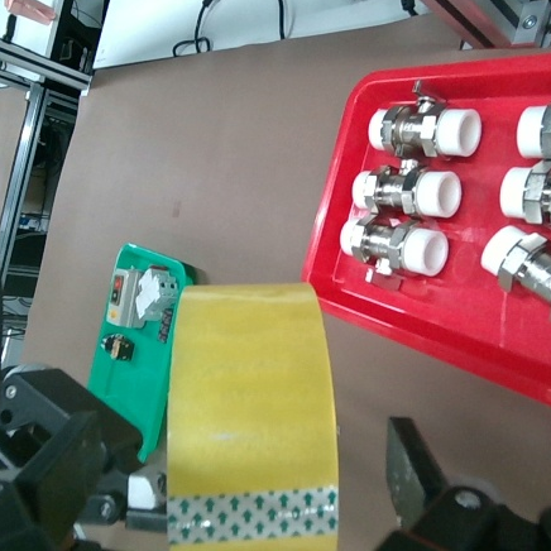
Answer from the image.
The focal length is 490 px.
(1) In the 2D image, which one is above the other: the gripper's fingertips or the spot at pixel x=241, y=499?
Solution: the gripper's fingertips
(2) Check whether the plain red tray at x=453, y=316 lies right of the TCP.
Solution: yep
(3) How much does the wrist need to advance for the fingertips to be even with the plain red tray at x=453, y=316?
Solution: about 26.8 centimetres
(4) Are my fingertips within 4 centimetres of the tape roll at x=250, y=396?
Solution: yep
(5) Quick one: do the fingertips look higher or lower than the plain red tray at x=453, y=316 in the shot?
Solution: lower
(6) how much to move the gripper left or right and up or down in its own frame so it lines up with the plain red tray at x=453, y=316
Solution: 16.6 centimetres right and 3.1 centimetres down
